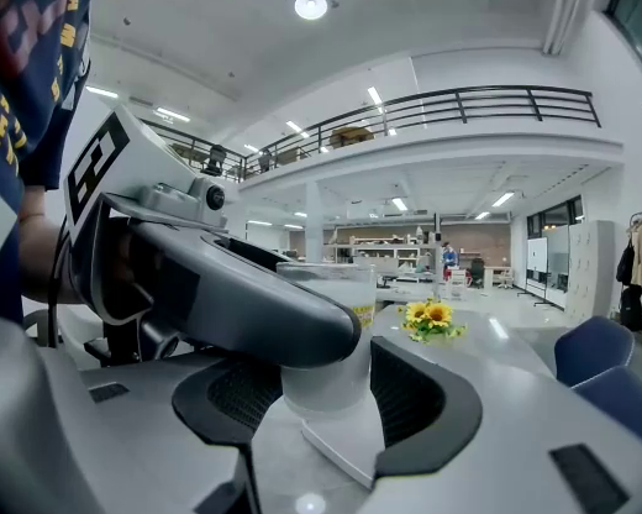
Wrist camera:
Please tell me the depth of point 343,269 as seen from the camera.
a. 0.2 m
b. 0.1 m
b
Could you estimate how far point 270,132 is from the camera?
a. 11.4 m
b. 5.5 m
b
Estimate depth: point 464,184.
a. 3.3 m
b. 6.1 m
a
Compute the depth of point 220,88 in camera coordinates.
a. 5.8 m
b. 3.7 m
c. 9.2 m
b
Tell me how far into the scene point 346,92 sits, measured from the camera.
a. 2.5 m
b. 3.7 m
b
How much distance lies between the cup near 326,388 and point 220,88, point to point?
a. 11.4 m
b. 6.6 m
b
Roughly how far is point 346,92 from point 343,269 in the actual scene?
a. 5.6 m
b. 1.3 m
c. 11.4 m
d. 2.7 m
a
